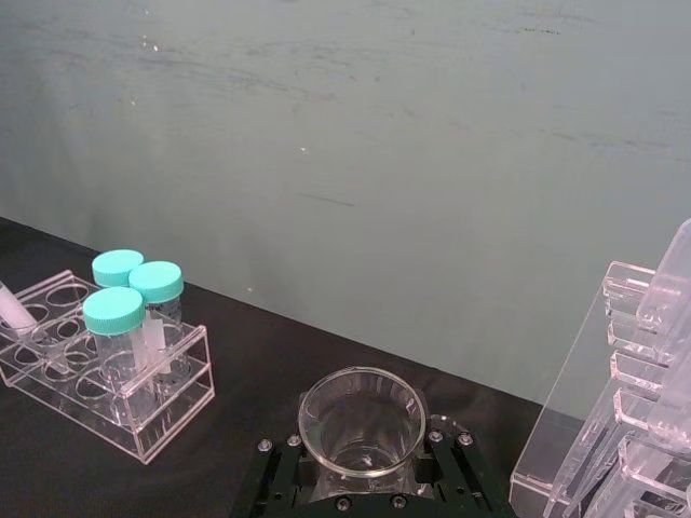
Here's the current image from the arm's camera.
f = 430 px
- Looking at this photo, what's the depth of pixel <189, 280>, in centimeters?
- about 108.5 centimeters
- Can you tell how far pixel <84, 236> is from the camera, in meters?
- about 1.197 meters
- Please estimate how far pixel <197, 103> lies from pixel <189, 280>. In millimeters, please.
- about 460 millimeters
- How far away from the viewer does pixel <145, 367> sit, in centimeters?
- about 28.9 centimeters
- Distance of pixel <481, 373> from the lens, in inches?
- about 33.7 inches
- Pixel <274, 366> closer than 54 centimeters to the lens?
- yes
